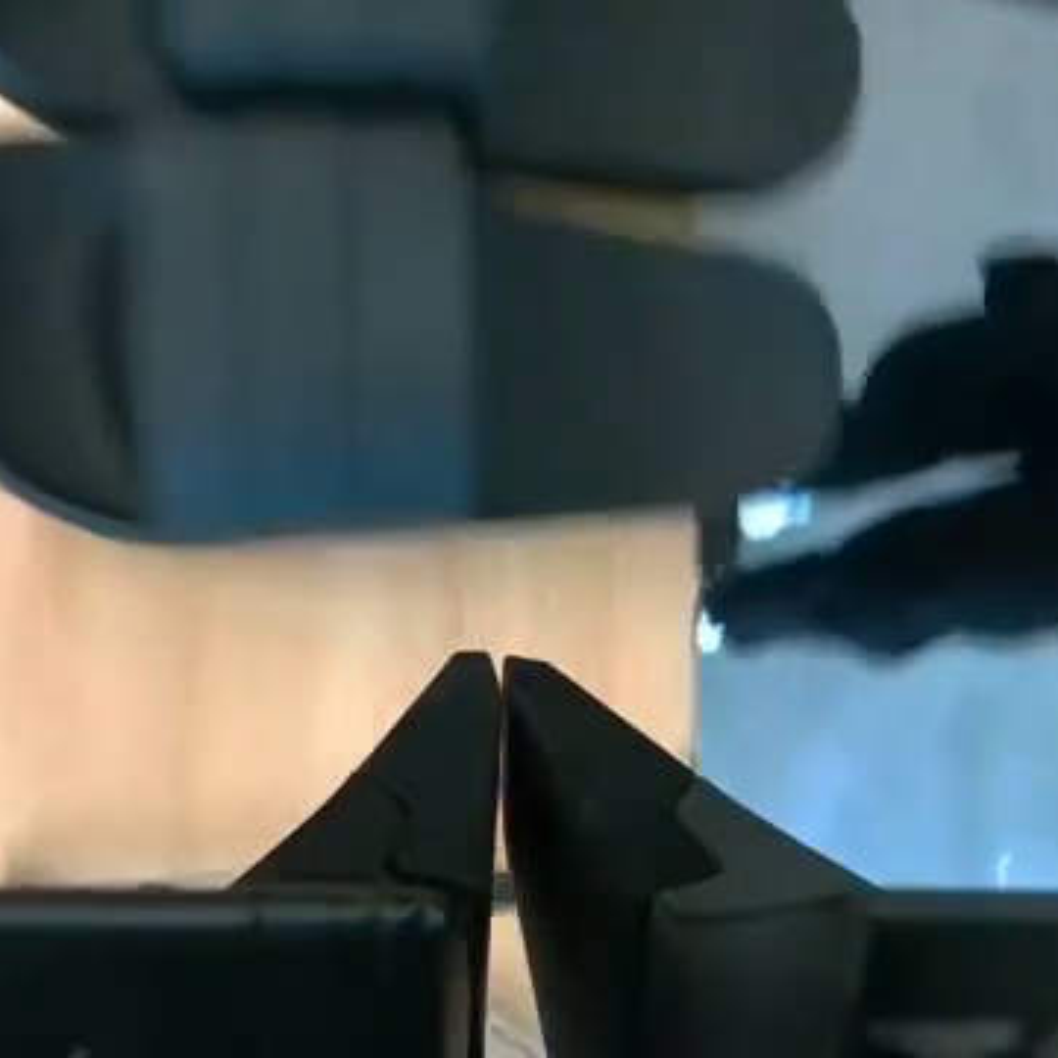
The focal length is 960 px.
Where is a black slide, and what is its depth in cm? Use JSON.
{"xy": [254, 336], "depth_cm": 22.9}
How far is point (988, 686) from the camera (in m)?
1.324
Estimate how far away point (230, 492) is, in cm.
22.7
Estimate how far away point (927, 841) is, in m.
1.299
